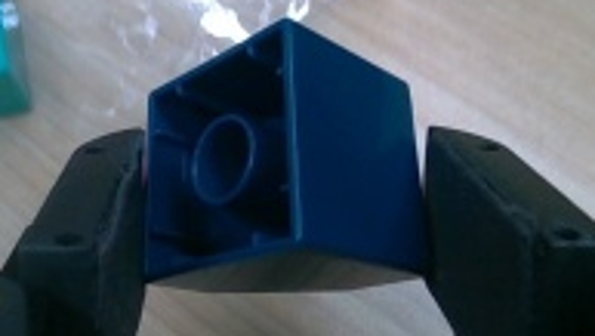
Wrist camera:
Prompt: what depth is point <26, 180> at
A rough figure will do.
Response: About 0.15 metres.

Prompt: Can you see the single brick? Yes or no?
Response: Yes.

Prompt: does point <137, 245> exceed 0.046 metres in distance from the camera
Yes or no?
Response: Yes.

